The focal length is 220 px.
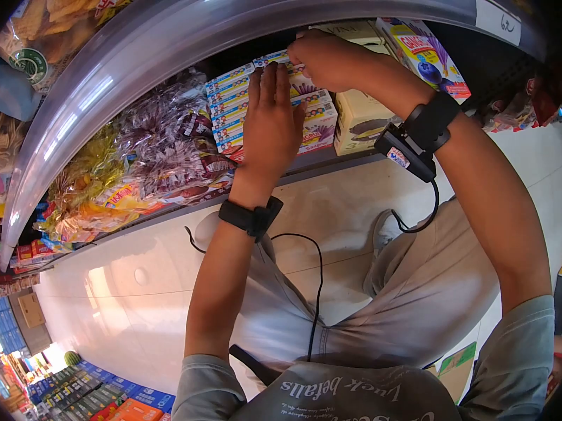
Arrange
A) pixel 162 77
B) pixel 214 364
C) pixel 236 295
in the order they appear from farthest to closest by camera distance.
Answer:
1. pixel 236 295
2. pixel 214 364
3. pixel 162 77

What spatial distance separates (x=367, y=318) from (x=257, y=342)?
0.191 metres

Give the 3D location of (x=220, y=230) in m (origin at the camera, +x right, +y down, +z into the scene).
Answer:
(-0.072, 0.024, 0.250)

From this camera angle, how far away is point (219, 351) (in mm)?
226

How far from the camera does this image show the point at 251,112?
0.835ft

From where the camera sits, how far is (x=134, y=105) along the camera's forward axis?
0.943ft

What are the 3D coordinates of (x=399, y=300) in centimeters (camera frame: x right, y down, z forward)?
(16.7, 12.4, 25.2)

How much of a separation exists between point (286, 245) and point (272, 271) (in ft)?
0.827

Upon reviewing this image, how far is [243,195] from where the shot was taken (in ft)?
0.818

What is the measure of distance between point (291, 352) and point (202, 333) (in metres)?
0.167

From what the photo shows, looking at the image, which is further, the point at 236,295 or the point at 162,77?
the point at 236,295

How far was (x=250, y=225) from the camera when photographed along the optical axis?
247mm

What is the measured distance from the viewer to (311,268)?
63.3 centimetres

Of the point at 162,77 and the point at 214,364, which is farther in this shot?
the point at 214,364

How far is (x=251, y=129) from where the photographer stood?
25.2cm

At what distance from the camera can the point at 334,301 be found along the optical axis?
0.622m

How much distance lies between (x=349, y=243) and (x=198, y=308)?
49.1 centimetres

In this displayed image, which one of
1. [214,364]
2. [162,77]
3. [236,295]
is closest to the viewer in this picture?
[162,77]

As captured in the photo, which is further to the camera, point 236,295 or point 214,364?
point 236,295

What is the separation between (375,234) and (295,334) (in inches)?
15.71

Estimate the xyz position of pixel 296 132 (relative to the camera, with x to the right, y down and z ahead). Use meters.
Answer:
(0.020, -0.099, 0.262)

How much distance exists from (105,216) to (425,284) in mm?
686

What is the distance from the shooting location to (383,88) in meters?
0.145
